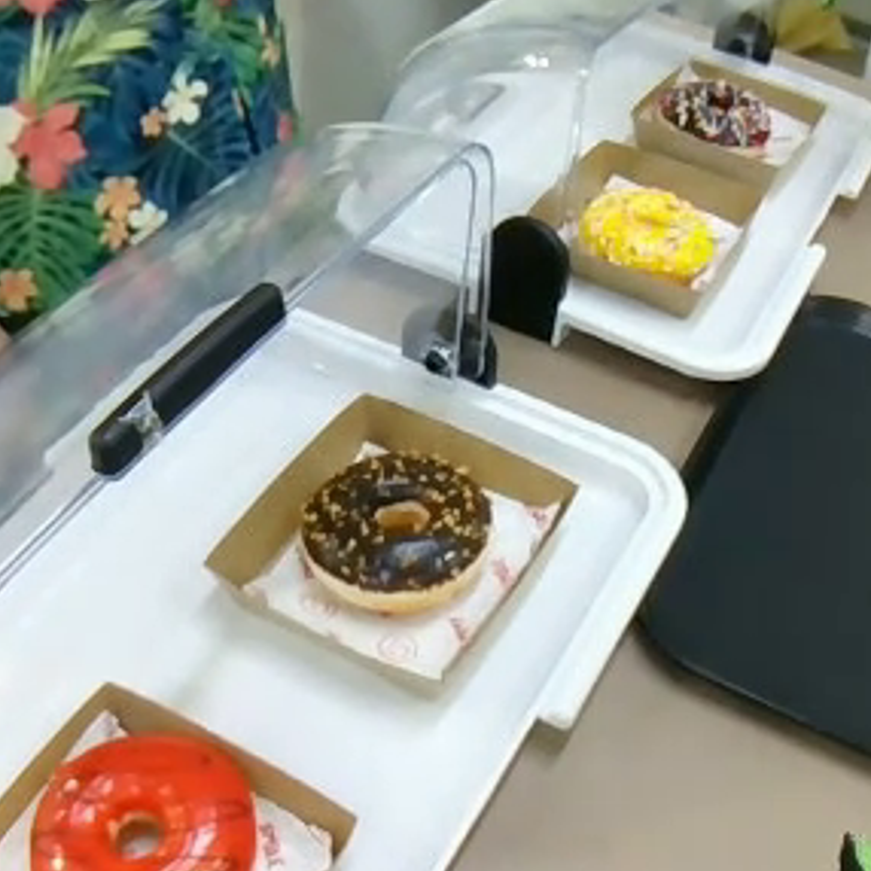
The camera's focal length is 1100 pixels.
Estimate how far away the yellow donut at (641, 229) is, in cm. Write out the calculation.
Actual size: about 9.1 cm
Edge pixels: (583, 213), (713, 247)
Apparent size = sqrt((713 - 583)^2 + (247 - 213)^2) = 134 px
Distance = focal length * actual size / apparent size = 1100 * 9.1 / 134 = 74.7 cm
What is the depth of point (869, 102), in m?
0.976
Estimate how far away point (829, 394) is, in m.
0.678
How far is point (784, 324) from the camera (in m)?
0.682
